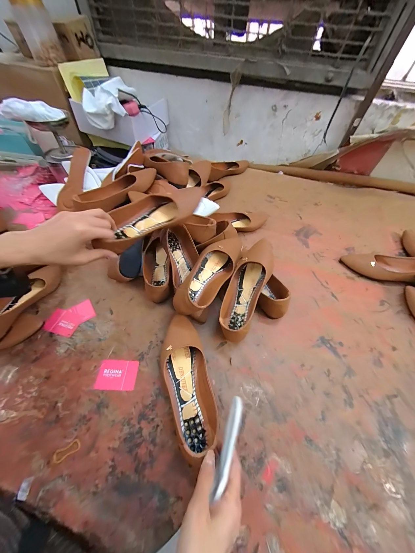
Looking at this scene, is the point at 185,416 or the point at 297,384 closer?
the point at 185,416

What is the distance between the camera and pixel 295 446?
326 millimetres

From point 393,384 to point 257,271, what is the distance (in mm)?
353

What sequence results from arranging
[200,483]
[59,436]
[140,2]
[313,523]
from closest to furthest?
1. [200,483]
2. [313,523]
3. [59,436]
4. [140,2]

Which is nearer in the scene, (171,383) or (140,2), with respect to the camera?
(171,383)

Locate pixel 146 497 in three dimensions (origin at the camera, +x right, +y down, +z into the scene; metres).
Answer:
(-0.091, 0.333, 0.286)

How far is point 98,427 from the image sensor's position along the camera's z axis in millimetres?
333

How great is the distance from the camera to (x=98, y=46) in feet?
2.525

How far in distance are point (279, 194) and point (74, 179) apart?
0.730 m

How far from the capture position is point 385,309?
1.586 ft

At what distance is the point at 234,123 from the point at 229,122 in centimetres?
3.2

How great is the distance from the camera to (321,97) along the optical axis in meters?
0.667

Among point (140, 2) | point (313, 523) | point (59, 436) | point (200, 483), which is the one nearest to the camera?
point (200, 483)

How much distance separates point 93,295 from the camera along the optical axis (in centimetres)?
48.3

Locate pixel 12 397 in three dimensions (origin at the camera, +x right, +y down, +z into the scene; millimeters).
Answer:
(-361, 224, 352)

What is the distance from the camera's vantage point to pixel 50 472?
296 mm

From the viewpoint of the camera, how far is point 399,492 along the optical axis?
298mm

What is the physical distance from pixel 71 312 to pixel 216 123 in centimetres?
95.0

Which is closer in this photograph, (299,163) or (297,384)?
(297,384)

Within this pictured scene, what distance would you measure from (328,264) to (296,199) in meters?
0.323

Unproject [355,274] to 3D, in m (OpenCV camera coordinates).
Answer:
(0.438, -0.005, 0.562)

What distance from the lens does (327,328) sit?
17.69 inches

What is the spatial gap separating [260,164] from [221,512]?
1074 millimetres
